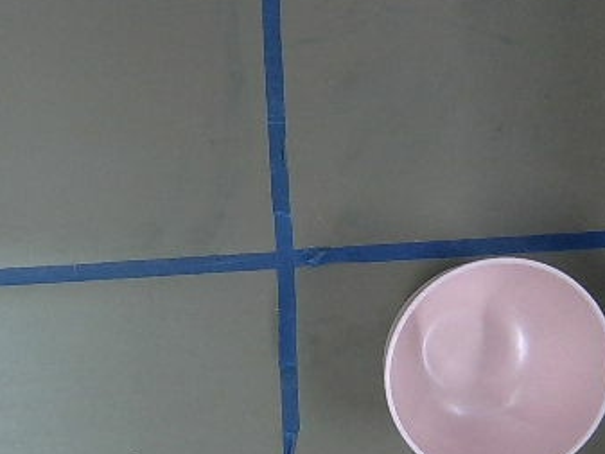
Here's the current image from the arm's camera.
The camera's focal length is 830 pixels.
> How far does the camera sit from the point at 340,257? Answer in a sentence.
Relative to the camera, the point at 340,257 sits at a depth of 0.474 m.
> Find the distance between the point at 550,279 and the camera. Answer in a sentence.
The distance from the camera to the point at 550,279 comes out to 0.454 m.
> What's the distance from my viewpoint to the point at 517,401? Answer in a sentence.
In camera coordinates, the point at 517,401 has a depth of 0.483 m.
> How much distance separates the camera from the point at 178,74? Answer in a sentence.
The camera sees the point at 178,74 at a depth of 0.455 m.
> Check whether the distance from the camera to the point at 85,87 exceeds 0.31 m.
yes
